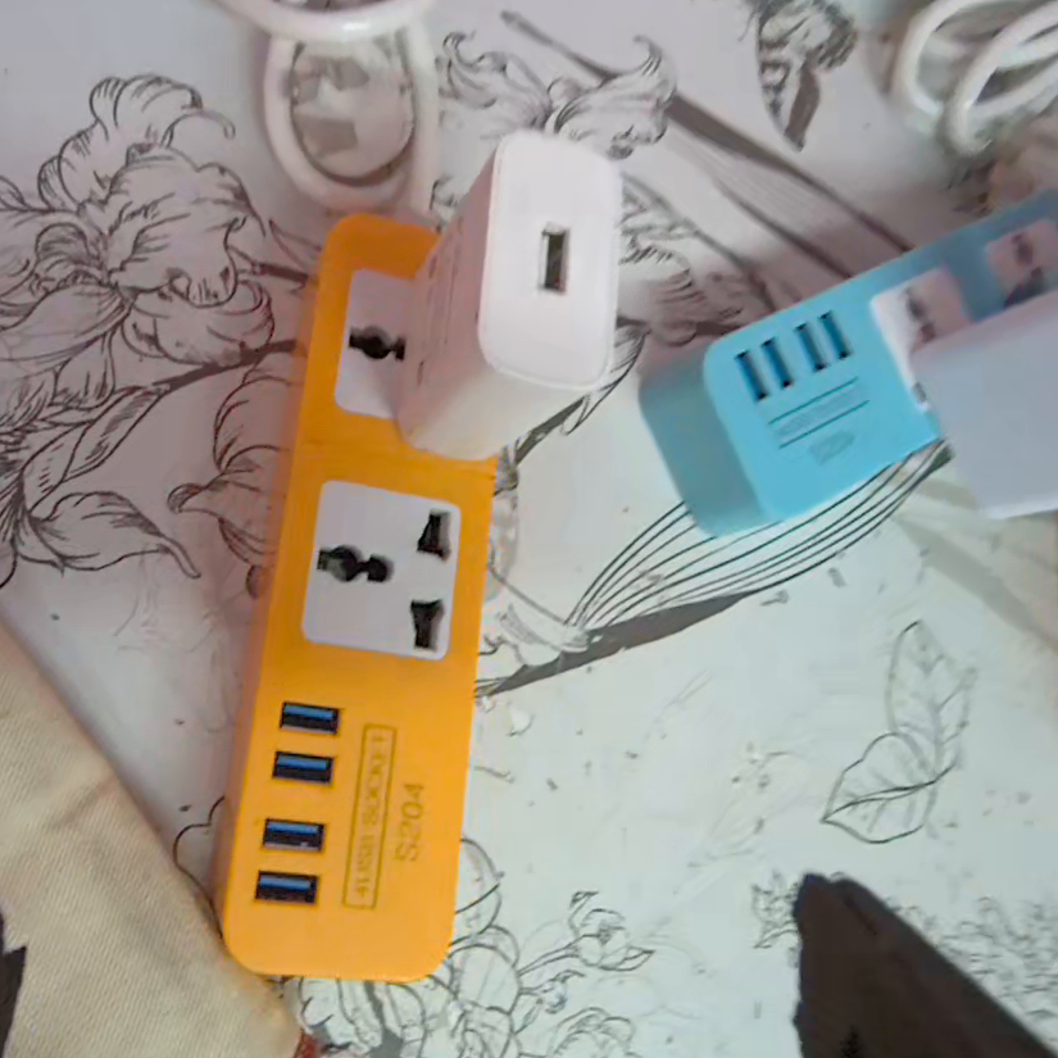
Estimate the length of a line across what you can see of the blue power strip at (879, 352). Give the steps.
Real size ≈ 4.8 cm
Edges: (848, 281), (922, 446)
Apparent size = √((922 − 848)² + (446 − 281)²) = 181 px
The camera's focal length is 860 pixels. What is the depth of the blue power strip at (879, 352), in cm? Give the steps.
Distance = focal length × real size ÷ apparent size = 860 × 4.8 ÷ 181 = 22.8 cm
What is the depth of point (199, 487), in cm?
21.8
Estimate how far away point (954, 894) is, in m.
0.25
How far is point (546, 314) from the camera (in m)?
0.15
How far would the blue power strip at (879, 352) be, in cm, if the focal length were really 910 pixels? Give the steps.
Distance = focal length × real size ÷ apparent size = 910 × 4.8 ÷ 181 = 24.1 cm
